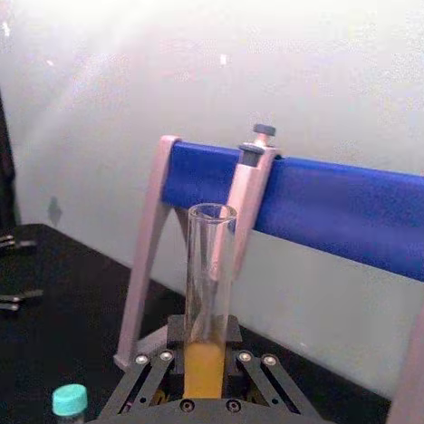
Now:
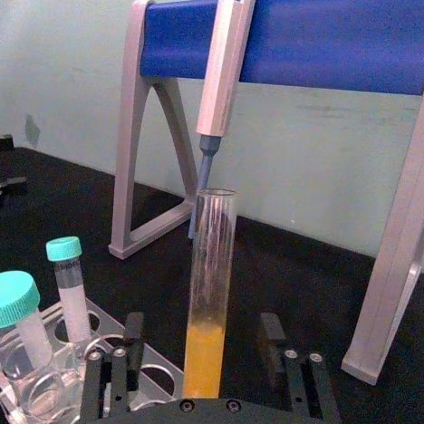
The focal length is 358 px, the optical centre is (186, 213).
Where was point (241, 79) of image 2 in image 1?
[256, 228]
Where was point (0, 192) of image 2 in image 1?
[17, 306]
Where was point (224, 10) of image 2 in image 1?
[243, 173]
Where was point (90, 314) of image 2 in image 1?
out of view
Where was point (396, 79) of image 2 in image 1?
[401, 261]
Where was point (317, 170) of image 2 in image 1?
[328, 300]
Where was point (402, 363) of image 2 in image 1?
out of view
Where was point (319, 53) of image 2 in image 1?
[329, 221]
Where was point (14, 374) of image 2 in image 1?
out of view
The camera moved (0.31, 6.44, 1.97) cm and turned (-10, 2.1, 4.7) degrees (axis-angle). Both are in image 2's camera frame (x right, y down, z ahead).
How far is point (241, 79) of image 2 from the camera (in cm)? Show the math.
In image 1: (256, 228)
Lens distortion: small
Without the rotation = (256, 228) rotated by (10, -2.1, -4.7) degrees = (241, 160)
Disparity in y = 160 - 79 = 81 px
Pixels from centre = 160 - 213 = -53 px
Depth = (focal length * move down - pixels from centre * move ahead) / disparity = (358 * 6.44 - (-53) * 1.97) / 81 = (2305.52 - (-104.41)) / 81 = 2409.93 / 81 = 29.8 cm
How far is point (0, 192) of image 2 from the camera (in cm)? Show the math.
In image 1: (17, 306)
Lens distortion: small
Without the rotation = (17, 306) rotated by (10, -2.1, -4.7) degrees = (12, 256)
Disparity in y = 256 - 192 = 64 px
Pixels from centre = 256 - 213 = 43 px
Depth = (focal length * move down - pixels from centre * move ahead) / disparity = (358 * 6.44 - 43 * 1.97) / 64 = (2305.52 - 84.71) / 64 = 2220.81 / 64 = 34.7 cm
